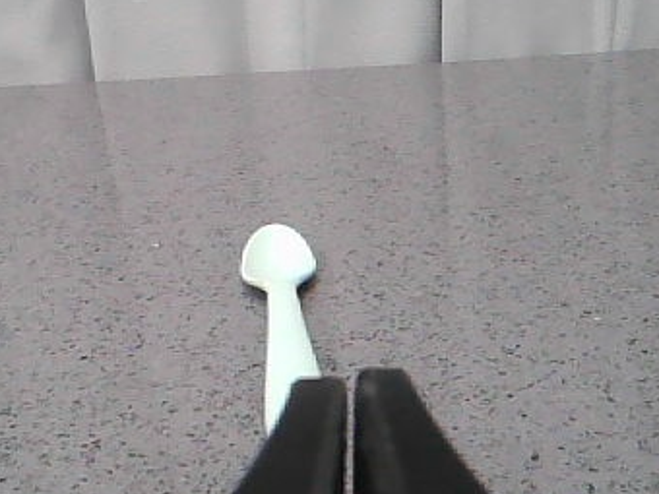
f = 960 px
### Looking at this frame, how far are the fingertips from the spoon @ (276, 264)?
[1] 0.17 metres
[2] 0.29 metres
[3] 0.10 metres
2

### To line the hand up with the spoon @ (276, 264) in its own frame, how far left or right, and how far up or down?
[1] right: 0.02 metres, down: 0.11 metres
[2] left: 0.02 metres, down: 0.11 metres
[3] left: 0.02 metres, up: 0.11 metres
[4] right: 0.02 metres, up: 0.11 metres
2

